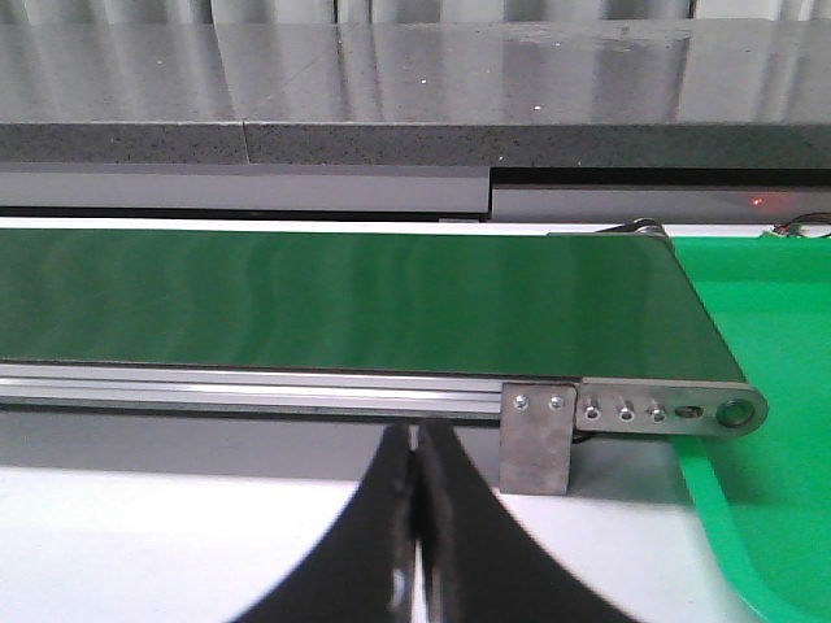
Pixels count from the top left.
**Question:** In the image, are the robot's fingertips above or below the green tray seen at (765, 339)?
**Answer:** below

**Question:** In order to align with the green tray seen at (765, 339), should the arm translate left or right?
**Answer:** right

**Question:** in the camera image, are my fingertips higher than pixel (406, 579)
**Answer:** yes

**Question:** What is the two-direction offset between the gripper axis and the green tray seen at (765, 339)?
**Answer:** right: 9.0 inches, then down: 4.2 inches

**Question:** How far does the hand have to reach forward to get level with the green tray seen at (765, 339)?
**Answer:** 11.6 inches

